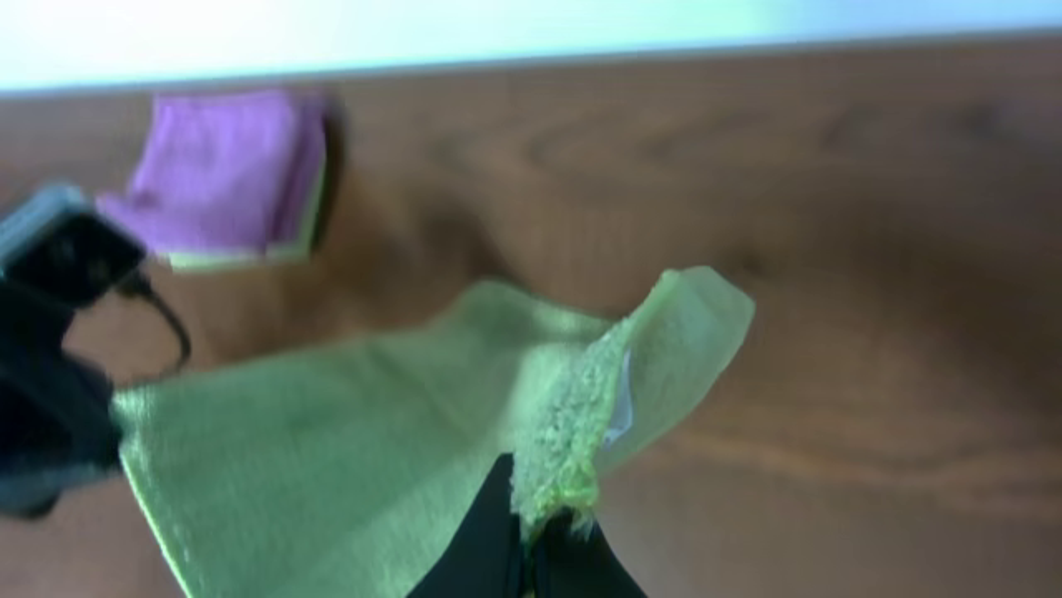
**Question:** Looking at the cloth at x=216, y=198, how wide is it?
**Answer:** Something like 0.165 m.

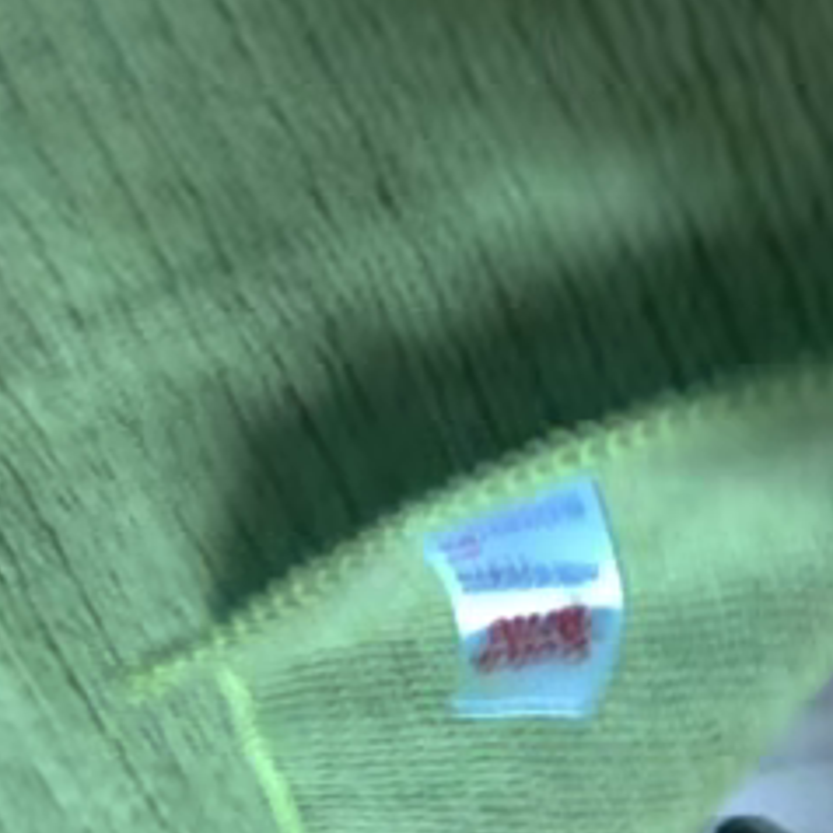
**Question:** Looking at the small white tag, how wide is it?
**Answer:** Something like 0.021 m.

